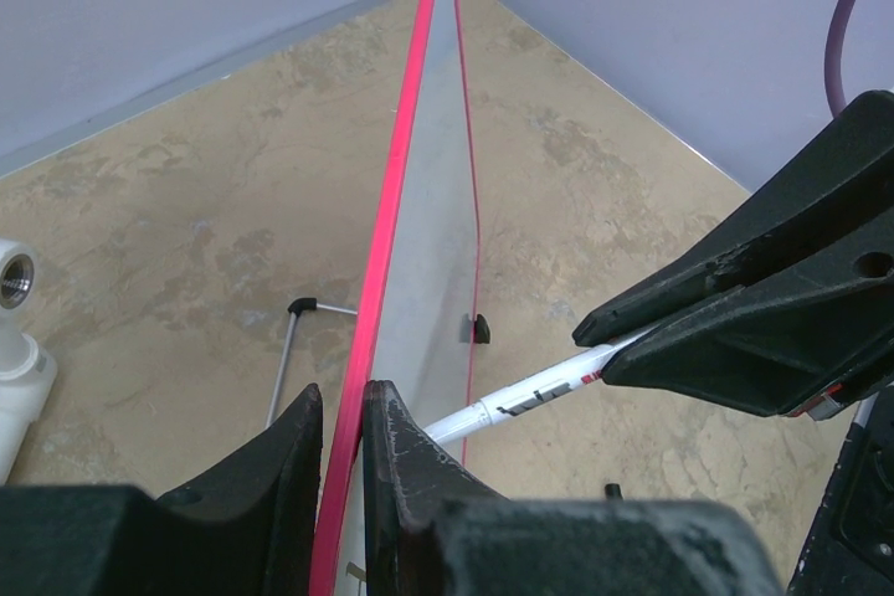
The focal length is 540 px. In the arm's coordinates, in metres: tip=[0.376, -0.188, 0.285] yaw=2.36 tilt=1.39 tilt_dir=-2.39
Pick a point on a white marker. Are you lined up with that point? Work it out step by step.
White marker: pixel (504, 404)
Where the gripper would land if lowered vertically: (350, 390)
Error right in the picture ≈ 0.054 m
Error up in the picture ≈ 0.005 m (measured parallel to the ground, though from here the point appears below the landing spot)
Picture right, in the arm's axes = (cos(yaw), sin(yaw)) = (cos(2.36), sin(2.36)) = (-0.710, 0.704)
Picture up, in the arm's axes = (-sin(yaw), cos(yaw)) = (-0.704, -0.710)
Move = error right × picture right + error up × picture up = 0.054 × (-0.710, 0.704) + 0.005 × (-0.704, -0.710) = (-0.042, 0.034) m
Goal = tip + move = (0.376, -0.188) + (-0.042, 0.034) = (0.334, -0.154) m
Length of the move = √((-0.042)² + 0.034²) = 0.054 m
Lined up (within 0.02 m)? 0.054 ≥ 0.02, so no
